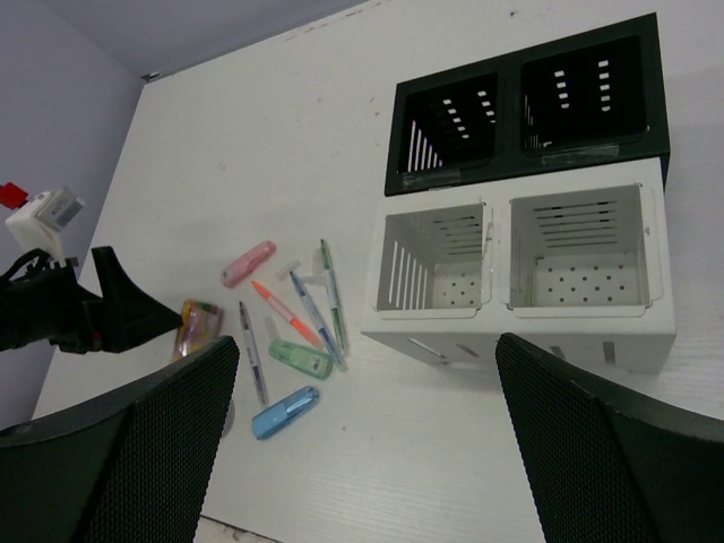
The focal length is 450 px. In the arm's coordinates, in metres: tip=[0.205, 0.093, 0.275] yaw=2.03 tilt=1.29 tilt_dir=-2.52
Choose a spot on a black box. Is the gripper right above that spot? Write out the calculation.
Black box: pixel (511, 125)
Going straight down, the gripper lands at: (528, 401)
Offset right in the picture ~ 0.035 m (as if seen from straight overhead; perspective puts the point's pixel left of the landing spot)
Offset up in the picture ~ 0.175 m
Picture right, in the arm's axes = (cos(yaw), sin(yaw)) = (cos(2.03), sin(2.03)) = (-0.443, 0.896)
Picture up, in the arm's axes = (-sin(yaw), cos(yaw)) = (-0.896, -0.443)
Move = offset right * picture right + offset up * picture up = 0.035 * (-0.443, 0.896) + 0.175 * (-0.896, -0.443) = (-0.172, -0.046) m
New position = tip + move = (0.205, 0.093) + (-0.172, -0.046) = (0.033, 0.047) m
Distance to move = sqrt((-0.172)**2 + (-0.046)**2) = 0.178 m
Lined up (within 0.02 m)? 0.178 >= 0.02, so no
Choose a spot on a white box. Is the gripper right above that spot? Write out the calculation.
White box: pixel (436, 328)
Going straight down, the gripper lands at: (528, 401)
Offset right in the picture ~ -0.028 m
Offset up in the picture ~ 0.036 m
Picture right, in the arm's axes = (cos(yaw), sin(yaw)) = (cos(2.03), sin(2.03)) = (-0.443, 0.896)
Picture up, in the arm's axes = (-sin(yaw), cos(yaw)) = (-0.896, -0.443)
Move = offset right * picture right + offset up * picture up = -0.028 * (-0.443, 0.896) + 0.036 * (-0.896, -0.443) = (-0.020, -0.041) m
New position = tip + move = (0.205, 0.093) + (-0.020, -0.041) = (0.185, 0.052) m
Distance to move = sqrt((-0.020)**2 + (-0.041)**2) = 0.046 m
Lined up (within 0.02 m)? 0.046 >= 0.02, so no
